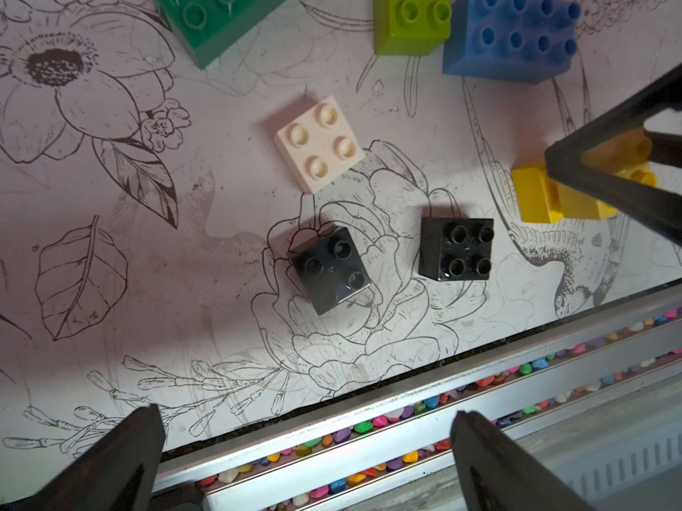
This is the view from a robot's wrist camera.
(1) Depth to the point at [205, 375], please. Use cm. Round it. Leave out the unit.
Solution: 16
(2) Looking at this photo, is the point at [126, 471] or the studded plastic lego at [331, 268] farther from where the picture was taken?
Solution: studded plastic lego at [331, 268]
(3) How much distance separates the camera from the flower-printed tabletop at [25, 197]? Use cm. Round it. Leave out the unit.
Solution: 13
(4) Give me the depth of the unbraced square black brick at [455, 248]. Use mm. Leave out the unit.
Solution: 172
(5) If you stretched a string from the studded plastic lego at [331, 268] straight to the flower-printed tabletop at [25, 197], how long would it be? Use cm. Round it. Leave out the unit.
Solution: 15
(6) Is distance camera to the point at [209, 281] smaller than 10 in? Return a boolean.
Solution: true
